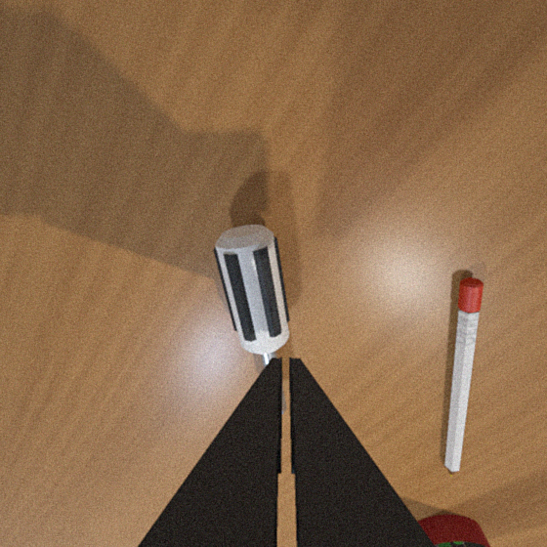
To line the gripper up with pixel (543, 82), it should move 83 mm to the right and 90 mm up.
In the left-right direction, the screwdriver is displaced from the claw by 12 mm to the left.
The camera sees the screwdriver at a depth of 98 mm.
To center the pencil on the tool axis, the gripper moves 86 mm to the right and 26 mm down.
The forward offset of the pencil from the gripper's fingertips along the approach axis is 31 mm.
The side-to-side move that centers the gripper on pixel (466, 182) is 68 mm to the right.
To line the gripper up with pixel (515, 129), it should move 79 mm to the right and 77 mm up.
